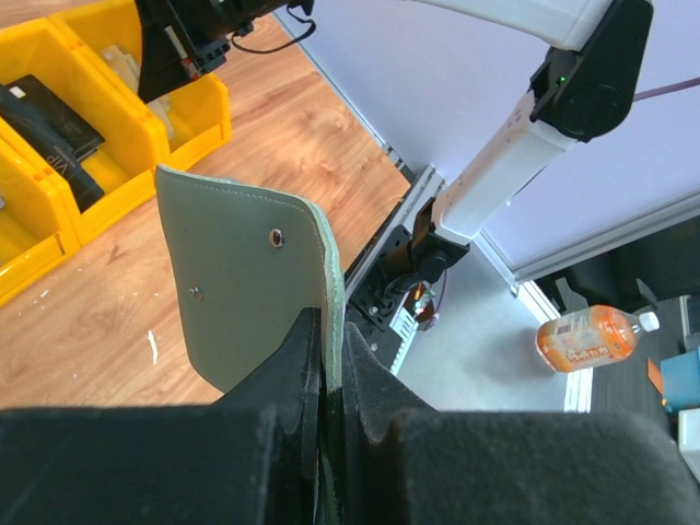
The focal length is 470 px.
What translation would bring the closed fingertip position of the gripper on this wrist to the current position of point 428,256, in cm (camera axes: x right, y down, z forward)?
(10.6, -2.8, 46.8)

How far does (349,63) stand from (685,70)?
1.737 feet

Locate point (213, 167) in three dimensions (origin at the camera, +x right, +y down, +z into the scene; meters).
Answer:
(-0.171, -0.118, 0.587)

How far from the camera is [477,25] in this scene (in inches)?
30.04

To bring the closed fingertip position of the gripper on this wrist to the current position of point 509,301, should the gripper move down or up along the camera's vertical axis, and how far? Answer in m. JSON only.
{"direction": "down", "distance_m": 0.057}

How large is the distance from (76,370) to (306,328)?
36.2cm

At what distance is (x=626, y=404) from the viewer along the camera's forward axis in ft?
10.21

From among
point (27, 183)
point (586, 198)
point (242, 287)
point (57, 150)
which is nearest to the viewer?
point (242, 287)

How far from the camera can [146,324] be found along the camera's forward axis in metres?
0.46

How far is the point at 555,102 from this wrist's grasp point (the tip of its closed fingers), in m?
0.37

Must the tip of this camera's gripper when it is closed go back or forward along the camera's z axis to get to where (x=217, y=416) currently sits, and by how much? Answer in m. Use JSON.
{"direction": "back", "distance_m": 0.116}

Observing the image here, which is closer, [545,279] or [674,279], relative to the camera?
[674,279]

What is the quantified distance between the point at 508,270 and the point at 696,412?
334.9 centimetres

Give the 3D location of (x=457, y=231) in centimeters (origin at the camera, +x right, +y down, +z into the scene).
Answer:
(13.2, -3.8, 58.5)

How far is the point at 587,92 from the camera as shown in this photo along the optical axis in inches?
16.04

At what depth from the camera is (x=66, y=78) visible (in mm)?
448

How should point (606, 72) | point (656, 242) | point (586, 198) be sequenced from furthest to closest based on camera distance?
1. point (656, 242)
2. point (586, 198)
3. point (606, 72)

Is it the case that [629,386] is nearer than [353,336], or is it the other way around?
[353,336]

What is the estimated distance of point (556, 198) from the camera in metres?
0.87

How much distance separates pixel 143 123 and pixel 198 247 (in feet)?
1.07

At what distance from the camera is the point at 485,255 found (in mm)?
946

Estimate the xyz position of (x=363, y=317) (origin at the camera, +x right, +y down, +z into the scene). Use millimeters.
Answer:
(18, 76, 655)

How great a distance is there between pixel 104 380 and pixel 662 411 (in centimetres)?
407.5

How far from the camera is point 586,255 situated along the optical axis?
0.89 m

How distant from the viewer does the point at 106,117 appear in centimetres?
46.0

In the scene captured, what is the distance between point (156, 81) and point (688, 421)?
13.351 feet

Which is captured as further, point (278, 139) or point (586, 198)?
point (586, 198)
